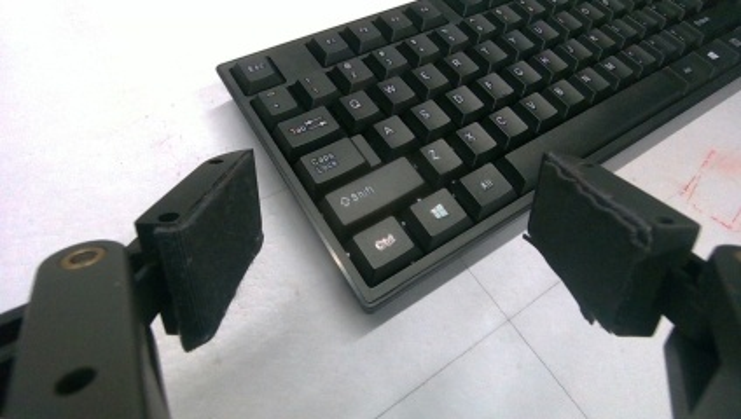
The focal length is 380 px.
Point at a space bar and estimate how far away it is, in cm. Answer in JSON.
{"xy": [605, 121], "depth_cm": 17.0}
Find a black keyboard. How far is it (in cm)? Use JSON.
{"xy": [409, 109], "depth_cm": 16.0}
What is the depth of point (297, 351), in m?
0.126
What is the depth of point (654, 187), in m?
0.176
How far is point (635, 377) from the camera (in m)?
0.130
